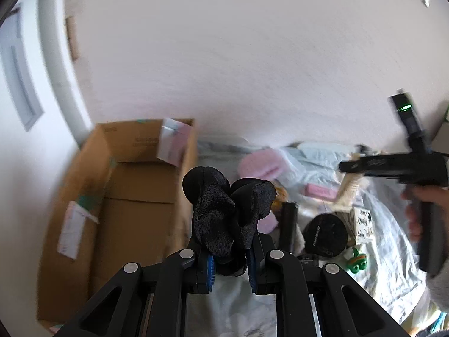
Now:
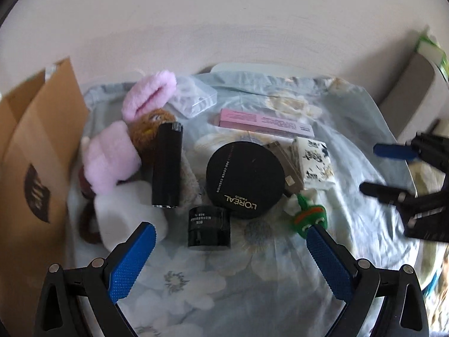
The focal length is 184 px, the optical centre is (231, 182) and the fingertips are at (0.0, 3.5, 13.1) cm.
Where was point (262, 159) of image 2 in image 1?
[336, 225]
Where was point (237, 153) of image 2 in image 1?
[323, 221]
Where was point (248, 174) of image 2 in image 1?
[330, 236]
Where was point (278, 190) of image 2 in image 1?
[343, 245]
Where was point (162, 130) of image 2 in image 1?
[287, 207]
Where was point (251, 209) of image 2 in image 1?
[330, 255]
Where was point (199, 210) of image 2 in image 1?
[304, 256]
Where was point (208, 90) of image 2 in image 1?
[299, 167]
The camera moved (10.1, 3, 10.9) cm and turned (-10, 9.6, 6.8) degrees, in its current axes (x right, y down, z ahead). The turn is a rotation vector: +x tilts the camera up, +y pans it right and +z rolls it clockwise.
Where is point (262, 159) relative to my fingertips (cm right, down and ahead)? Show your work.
In image 1: (336, 225)
Lens distortion: too large to triangulate
Estimated depth ~ 18.8 cm
Right of the camera = (x - centre x) * depth / focal length = (262 - 231) * 18.8 / 184 = 3.2 cm
Down from the camera = (y - centre y) * depth / focal length = (159 - 182) * 18.8 / 184 = -2.4 cm
Offset = (right, down, depth) - fingertips = (3.2, -2.4, 18.8) - (0.0, 3.5, 13.1) = (3.2, -5.9, 5.7) cm
Between the fingers? no
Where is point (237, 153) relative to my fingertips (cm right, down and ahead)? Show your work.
In image 1: (323, 221)
Lens distortion: too large to triangulate
Estimated depth ~ 18.8 cm
Right of the camera = (x - centre x) * depth / focal length = (237 - 231) * 18.8 / 184 = 0.6 cm
Down from the camera = (y - centre y) * depth / focal length = (153 - 182) * 18.8 / 184 = -3.0 cm
Offset = (right, down, depth) - fingertips = (0.6, -3.0, 18.8) - (0.0, 3.5, 13.1) = (0.6, -6.5, 5.7) cm
Between the fingers? no
